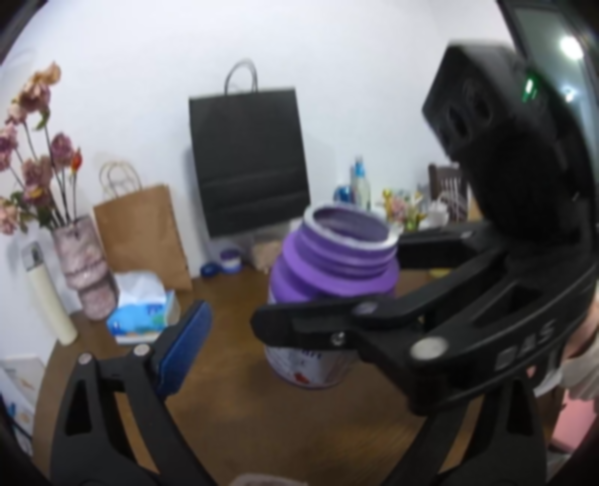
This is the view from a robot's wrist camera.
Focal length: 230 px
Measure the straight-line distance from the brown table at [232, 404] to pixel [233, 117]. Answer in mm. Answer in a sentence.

The straight-line distance between the brown table at [232, 404] and pixel [233, 117] is 517 millimeters.

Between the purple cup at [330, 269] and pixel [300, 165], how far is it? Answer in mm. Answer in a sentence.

Measured point to point, pixel [300, 165] and the purple cup at [330, 269] are 475 millimeters apart.

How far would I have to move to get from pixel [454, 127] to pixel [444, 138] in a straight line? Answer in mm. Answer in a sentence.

The Euclidean distance from pixel [454, 127] to pixel [444, 138] measures 18 millimeters.

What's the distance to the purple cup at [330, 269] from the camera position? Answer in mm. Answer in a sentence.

The purple cup at [330, 269] sits 80 millimeters from the camera.

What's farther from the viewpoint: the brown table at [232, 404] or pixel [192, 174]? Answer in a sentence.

Of the brown table at [232, 404] and pixel [192, 174], the one with the larger depth is pixel [192, 174].

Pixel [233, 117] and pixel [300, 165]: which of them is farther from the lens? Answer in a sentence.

Of pixel [233, 117] and pixel [300, 165], the more remote from the camera is pixel [300, 165].

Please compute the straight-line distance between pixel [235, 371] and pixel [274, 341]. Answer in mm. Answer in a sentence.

The 3D distance between pixel [235, 371] and pixel [274, 341] comes to 264 millimeters.

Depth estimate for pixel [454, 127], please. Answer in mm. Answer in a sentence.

The image puts pixel [454, 127] at a depth of 90 millimeters.

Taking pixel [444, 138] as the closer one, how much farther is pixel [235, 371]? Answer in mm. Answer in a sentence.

Compared with pixel [444, 138], pixel [235, 371] is farther from the lens by 178 millimeters.

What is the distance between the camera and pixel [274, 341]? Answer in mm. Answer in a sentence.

The camera is separated from pixel [274, 341] by 85 millimeters.

